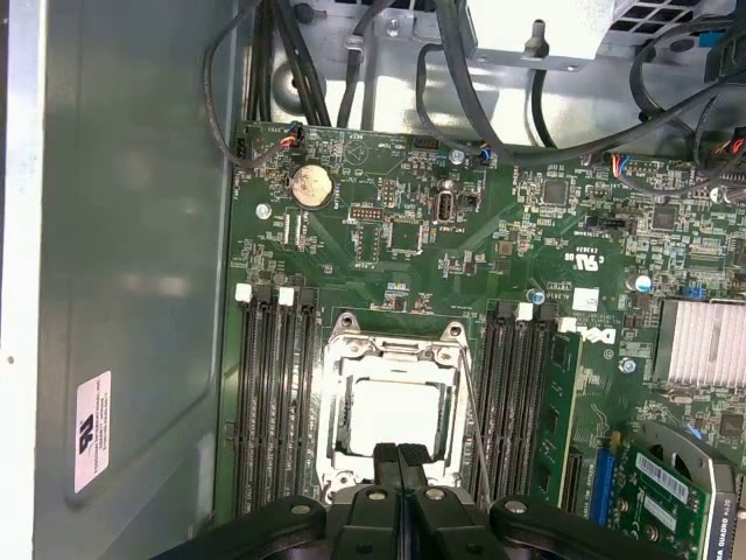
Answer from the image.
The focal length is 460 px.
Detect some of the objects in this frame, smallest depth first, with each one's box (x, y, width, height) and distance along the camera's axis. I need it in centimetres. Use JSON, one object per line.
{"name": "black cable", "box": [435, 0, 311, 167], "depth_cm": 17.8}
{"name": "black cable", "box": [202, 1, 81, 168], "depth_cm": 18.8}
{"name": "black cable", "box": [629, 18, 104, 131], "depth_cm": 22.1}
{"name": "black cable", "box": [692, 96, 26, 74], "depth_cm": 22.7}
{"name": "black cable", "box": [618, 142, 128, 54], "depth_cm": 23.0}
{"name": "black cable", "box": [273, 0, 58, 126], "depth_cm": 23.3}
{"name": "silver heatsink", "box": [655, 300, 91, 87], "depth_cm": 23.4}
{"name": "black cable", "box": [530, 70, 27, 78], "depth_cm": 23.5}
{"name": "black cable", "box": [273, 6, 46, 119], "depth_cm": 23.9}
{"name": "green motherboard", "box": [216, 127, 530, 396], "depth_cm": 24.1}
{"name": "black cable", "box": [415, 44, 66, 111], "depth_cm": 24.3}
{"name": "black cable", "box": [337, 0, 59, 128], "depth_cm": 24.4}

